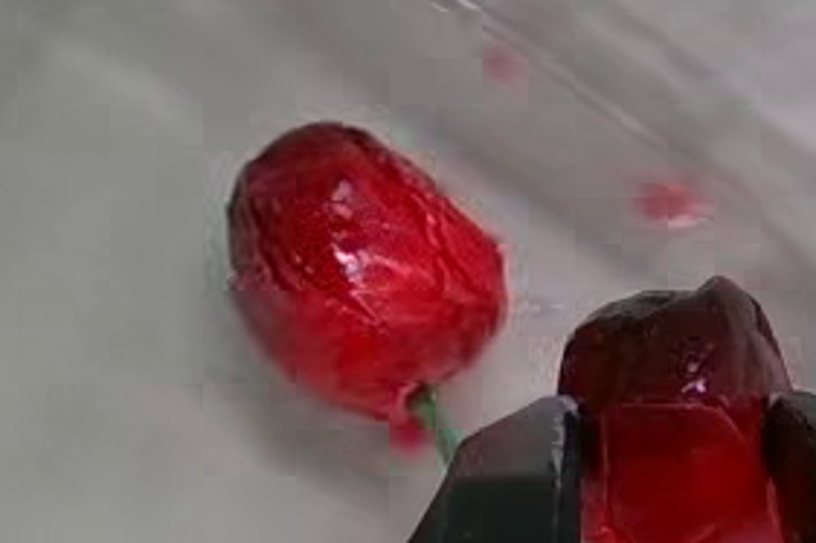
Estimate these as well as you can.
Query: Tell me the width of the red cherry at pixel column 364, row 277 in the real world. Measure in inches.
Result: About 1.3 inches
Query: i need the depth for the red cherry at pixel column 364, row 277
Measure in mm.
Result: About 119 millimetres
